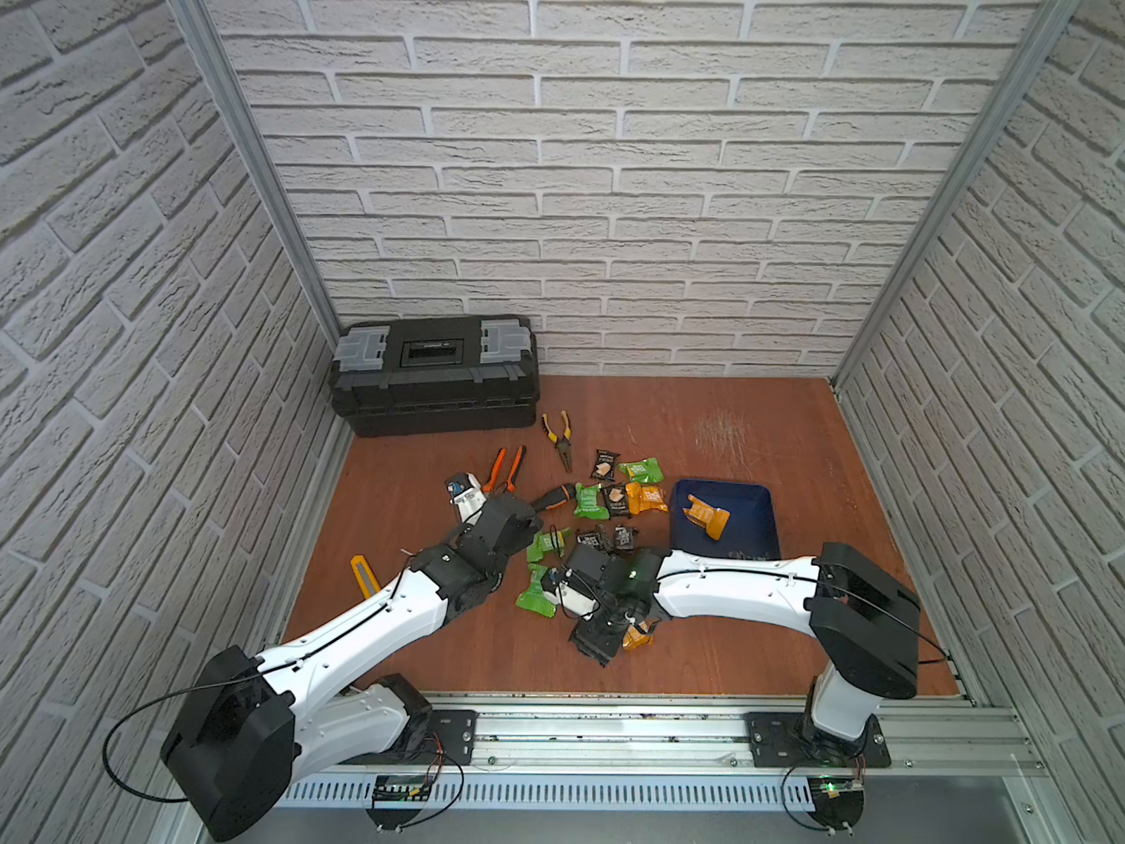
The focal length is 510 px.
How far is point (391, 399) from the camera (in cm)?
100.1
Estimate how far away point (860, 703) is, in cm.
55.7
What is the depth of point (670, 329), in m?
1.165
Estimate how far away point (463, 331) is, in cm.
107.6
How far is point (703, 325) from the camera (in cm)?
115.6
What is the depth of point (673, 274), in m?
1.054
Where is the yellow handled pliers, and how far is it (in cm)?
(568, 430), 111.5 cm
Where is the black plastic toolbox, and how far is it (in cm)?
(420, 375), 98.9 cm
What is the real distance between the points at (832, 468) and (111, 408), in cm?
119.5
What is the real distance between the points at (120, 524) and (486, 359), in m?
0.604
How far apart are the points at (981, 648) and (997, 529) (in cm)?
20.8
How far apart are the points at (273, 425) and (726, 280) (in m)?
0.937
